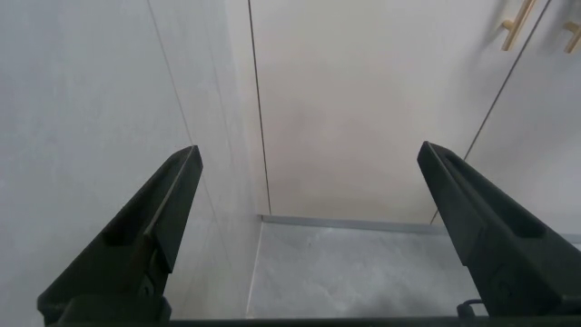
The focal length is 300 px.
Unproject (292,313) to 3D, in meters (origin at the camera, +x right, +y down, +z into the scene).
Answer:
(0.007, 0.348, 0.699)

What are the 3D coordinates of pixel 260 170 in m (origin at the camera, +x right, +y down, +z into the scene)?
(-0.064, 0.007, 0.644)

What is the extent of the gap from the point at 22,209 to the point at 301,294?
2.237 feet

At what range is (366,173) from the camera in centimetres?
63.0

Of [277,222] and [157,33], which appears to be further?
[277,222]

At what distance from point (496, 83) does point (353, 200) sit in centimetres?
35.7

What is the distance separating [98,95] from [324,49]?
1.138 ft

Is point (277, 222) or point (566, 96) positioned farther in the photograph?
point (277, 222)

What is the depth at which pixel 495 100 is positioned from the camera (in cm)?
49.6

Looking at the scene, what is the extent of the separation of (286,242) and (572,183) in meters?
0.666

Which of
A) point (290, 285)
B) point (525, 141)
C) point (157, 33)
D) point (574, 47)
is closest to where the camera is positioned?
point (157, 33)

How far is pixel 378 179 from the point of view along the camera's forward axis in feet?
2.097

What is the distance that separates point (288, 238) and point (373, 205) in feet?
0.873

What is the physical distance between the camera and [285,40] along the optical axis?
0.436 meters

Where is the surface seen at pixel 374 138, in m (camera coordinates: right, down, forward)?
(0.161, -0.054, 0.564)

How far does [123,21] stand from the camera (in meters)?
0.183

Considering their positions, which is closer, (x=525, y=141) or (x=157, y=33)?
(x=157, y=33)

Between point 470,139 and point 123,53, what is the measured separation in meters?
0.579

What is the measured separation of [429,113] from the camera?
0.521m

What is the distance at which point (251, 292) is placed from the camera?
72.6 centimetres

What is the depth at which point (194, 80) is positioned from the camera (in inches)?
11.86

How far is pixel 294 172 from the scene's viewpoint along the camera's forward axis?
0.641 metres

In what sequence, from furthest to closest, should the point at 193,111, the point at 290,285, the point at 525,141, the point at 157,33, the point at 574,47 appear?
the point at 290,285
the point at 525,141
the point at 574,47
the point at 193,111
the point at 157,33
